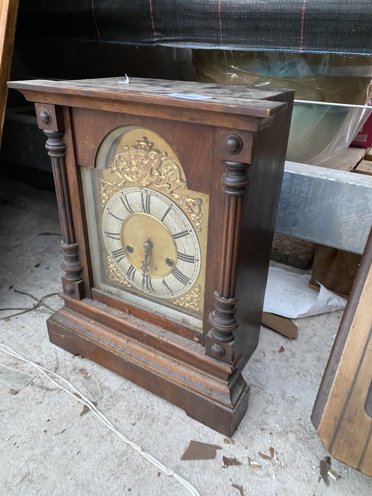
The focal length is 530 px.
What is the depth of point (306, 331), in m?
0.704
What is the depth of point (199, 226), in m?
0.514
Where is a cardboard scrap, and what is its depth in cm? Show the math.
Location: (200, 451)
Opposite edges: (183, 453), (222, 448)
Span in the image = √((222 − 183)² + (453 − 448)²) = 39 px
Real span ≈ 3.9 cm
Distance = focal length × real span ÷ span in the image = 530 × 3.9 ÷ 39 = 53.0 cm
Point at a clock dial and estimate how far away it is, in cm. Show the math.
Location: (152, 241)
Opposite edges: (118, 193), (184, 292)
Span in the image = √((184 − 118)² + (292 − 193)²) = 119 px
Real span ≈ 12.6 cm
Distance = focal length × real span ÷ span in the image = 530 × 12.6 ÷ 119 = 56.1 cm
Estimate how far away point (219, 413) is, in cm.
54.0
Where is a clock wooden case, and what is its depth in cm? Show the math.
Location: (167, 229)
Opposite edges: (149, 80), (186, 412)
Span in the image = √((186 − 149)² + (412 − 80)²) = 334 px
Real span ≈ 34.1 cm
Distance = focal length × real span ÷ span in the image = 530 × 34.1 ÷ 334 = 54.1 cm
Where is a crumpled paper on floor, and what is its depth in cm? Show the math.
Location: (297, 295)
Opposite edges: (266, 287), (343, 307)
Span in the image = √((343 − 266)² + (307 − 287)²) = 80 px
Real span ≈ 11.4 cm
Distance = focal length × real span ÷ span in the image = 530 × 11.4 ÷ 80 = 75.5 cm
